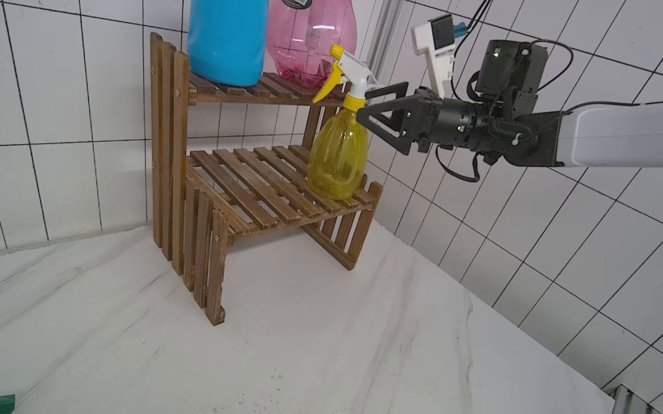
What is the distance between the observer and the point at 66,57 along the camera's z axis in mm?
451

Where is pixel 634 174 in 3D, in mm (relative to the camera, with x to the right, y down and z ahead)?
(458, -43, 580)

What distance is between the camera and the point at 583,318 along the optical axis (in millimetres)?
639

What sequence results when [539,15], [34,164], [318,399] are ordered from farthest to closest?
[539,15]
[34,164]
[318,399]

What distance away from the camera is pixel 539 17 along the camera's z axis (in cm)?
63.7

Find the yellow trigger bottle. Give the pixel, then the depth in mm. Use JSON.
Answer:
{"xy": [338, 159], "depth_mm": 532}

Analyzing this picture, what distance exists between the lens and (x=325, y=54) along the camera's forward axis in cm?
54.2

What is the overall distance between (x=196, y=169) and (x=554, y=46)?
0.60 metres

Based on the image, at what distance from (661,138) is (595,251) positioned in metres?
0.34

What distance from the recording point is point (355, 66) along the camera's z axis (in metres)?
0.49

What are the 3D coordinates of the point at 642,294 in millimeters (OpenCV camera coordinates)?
(493, 135, 587)

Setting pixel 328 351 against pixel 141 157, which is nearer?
pixel 328 351

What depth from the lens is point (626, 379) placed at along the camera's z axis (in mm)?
608

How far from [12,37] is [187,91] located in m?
0.22

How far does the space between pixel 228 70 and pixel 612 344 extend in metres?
0.73

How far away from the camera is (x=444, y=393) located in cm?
47.9

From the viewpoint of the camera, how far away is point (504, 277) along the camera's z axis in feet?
2.34

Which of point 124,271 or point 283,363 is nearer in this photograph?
point 283,363
